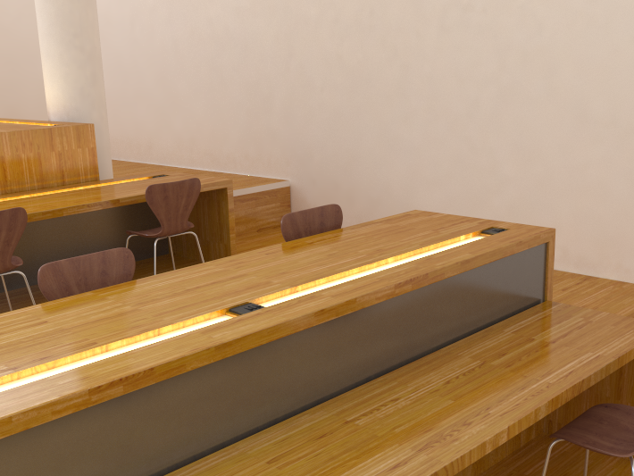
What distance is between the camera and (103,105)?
19.2 ft

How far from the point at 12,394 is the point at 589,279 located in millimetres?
3789

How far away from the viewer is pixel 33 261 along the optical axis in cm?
505

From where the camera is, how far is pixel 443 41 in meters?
5.36

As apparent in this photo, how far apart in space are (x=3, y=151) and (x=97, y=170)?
669 millimetres

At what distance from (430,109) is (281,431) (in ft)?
11.9

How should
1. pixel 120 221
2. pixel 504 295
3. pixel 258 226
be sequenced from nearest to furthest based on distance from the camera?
pixel 504 295, pixel 120 221, pixel 258 226

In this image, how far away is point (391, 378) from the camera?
2.69 meters

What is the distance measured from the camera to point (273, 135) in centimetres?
670

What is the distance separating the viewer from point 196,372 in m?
2.14

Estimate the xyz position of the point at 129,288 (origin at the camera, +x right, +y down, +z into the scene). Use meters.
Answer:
(-0.65, 0.17, 2.74)

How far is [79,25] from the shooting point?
5590 mm

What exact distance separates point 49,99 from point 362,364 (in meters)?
3.98

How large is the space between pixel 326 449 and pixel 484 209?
11.3 ft

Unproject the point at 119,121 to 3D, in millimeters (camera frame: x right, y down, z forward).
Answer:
(-2083, -1220, 8338)

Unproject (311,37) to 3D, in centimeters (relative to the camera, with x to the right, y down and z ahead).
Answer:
(-5, -155, 620)

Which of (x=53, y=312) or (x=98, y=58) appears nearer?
(x=53, y=312)

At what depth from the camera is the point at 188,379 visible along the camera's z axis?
2.12 m

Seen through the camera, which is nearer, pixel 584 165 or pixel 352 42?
pixel 584 165

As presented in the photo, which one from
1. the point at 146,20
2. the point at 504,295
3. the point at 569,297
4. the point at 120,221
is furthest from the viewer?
the point at 146,20

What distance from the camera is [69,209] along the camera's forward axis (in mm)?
4394

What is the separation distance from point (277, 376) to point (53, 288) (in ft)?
3.04
